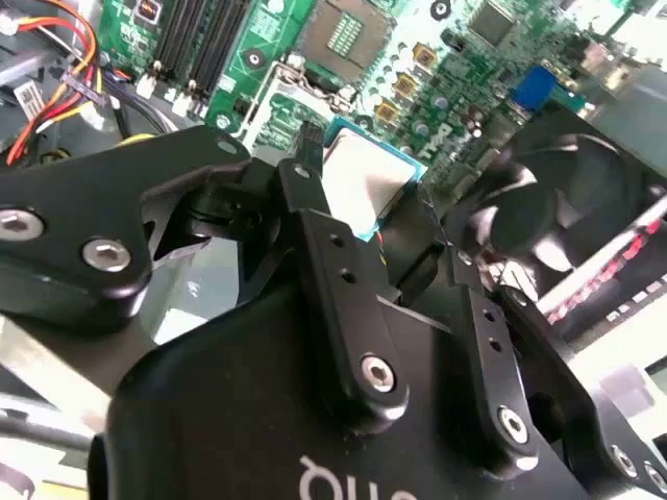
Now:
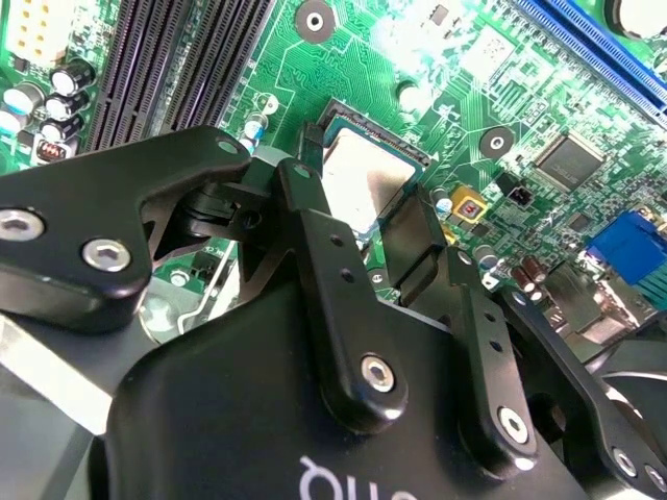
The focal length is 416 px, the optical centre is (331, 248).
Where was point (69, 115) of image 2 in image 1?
out of view
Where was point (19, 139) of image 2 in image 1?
[125, 2]
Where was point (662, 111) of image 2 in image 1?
out of view
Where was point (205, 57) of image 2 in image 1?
out of view
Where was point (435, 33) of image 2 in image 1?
out of view
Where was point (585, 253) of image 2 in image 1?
[511, 102]
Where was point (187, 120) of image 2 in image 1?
out of view
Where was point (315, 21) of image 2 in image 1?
out of view
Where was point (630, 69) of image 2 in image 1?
out of view
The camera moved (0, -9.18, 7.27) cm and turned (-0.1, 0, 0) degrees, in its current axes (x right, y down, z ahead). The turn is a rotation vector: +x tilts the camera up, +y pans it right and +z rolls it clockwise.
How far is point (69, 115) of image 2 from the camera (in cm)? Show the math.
Same point in image 1: out of view, so can't triangulate
Estimated depth: about 12.7 cm
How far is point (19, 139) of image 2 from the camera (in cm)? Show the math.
Same point in image 1: (125, 2)
Lens distortion: small
Without the rotation = (125, 2) rotated by (0.1, 0, 0) degrees = (125, 1)
Parallax in y = 1 - 139 = -138 px
Pixels from centre = 1 - 248 = -247 px
Depth = (focal length * move down - pixels from centre * move ahead) / parallax = (416 * (-9.18) - (-247) * 7.27) / (-138) = (-3818.88 - (-1795.69)) / (-138) = -2023.19 / (-138) = 14.7 cm
